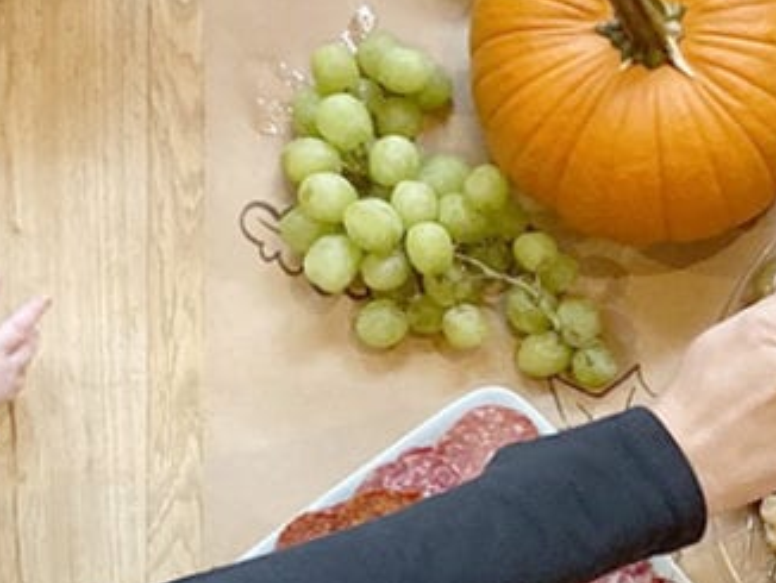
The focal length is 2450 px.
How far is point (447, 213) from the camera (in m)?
1.988
